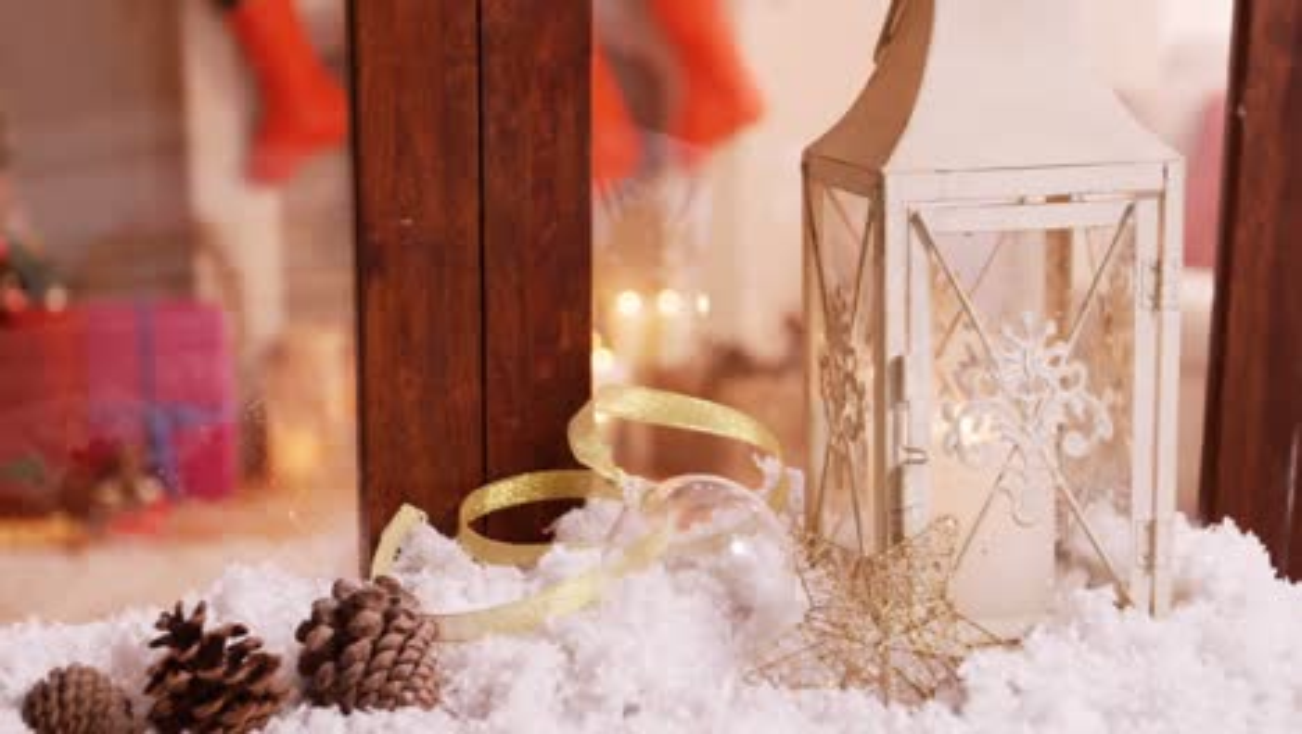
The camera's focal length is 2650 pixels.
How wide is the lantern glass panel at pixel column 1030, row 393 from the gripper's point of view? I need it in centimeters. Round it.
=> The true width of the lantern glass panel at pixel column 1030, row 393 is 8 cm.
Not the length, the width: how wide is the pine cone at pixel column 368, row 649? I need it in centimeters. Round it.
=> In reality, the pine cone at pixel column 368, row 649 is 5 cm wide.
how big is the lantern glass panel at pixel column 1030, row 393 lengthwise
I need it in centimeters. Round it.
=> Lengthwise, the lantern glass panel at pixel column 1030, row 393 comes in at around 17 cm.
At what distance from the camera does the pine cone at pixel column 368, row 649 appear? I need it in centimeters. Round it.
=> The pine cone at pixel column 368, row 649 appears at a camera distance of 96 cm.
